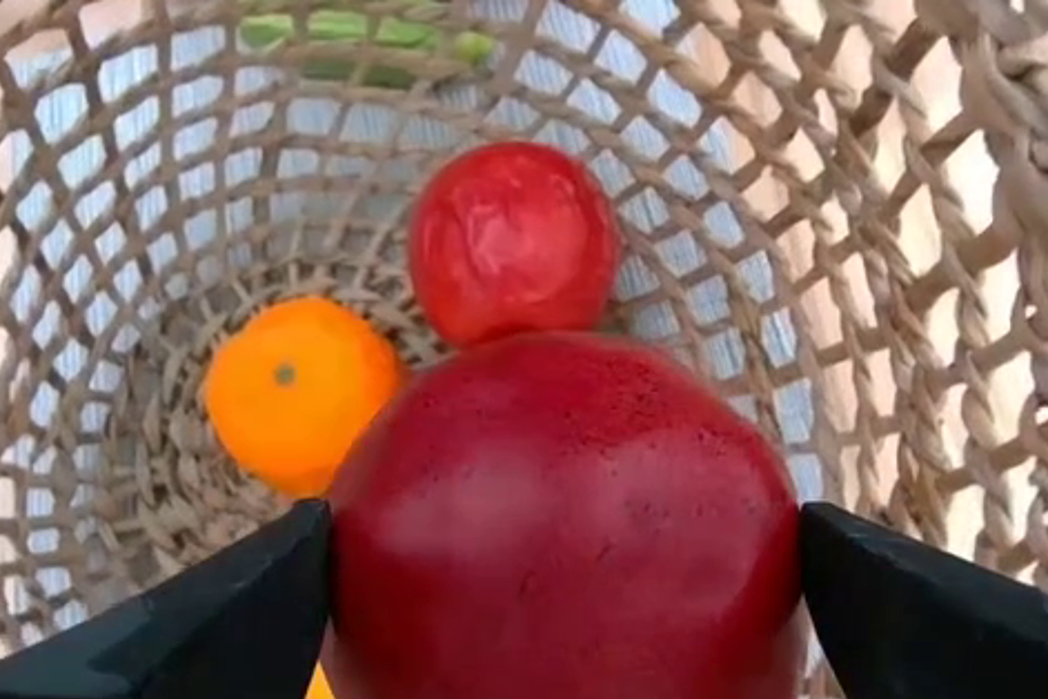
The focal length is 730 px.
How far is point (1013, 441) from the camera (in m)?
0.142
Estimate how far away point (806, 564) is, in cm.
10.4
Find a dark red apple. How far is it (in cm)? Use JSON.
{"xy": [564, 655], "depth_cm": 9.0}
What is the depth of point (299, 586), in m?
0.091
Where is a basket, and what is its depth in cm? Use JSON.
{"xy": [920, 352], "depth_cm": 18.3}
